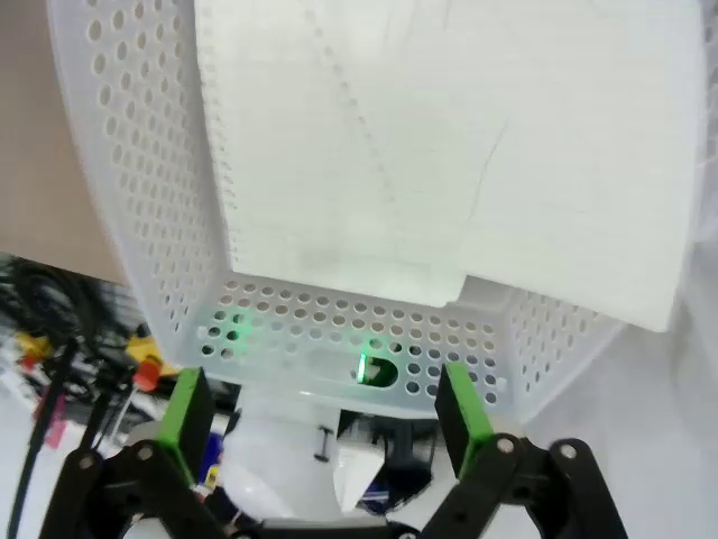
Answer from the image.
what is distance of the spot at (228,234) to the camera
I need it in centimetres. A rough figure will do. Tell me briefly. Close to 22cm.
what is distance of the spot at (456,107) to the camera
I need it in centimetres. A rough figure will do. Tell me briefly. Close to 15cm.
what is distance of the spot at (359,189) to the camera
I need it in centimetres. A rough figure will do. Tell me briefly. Close to 19cm.
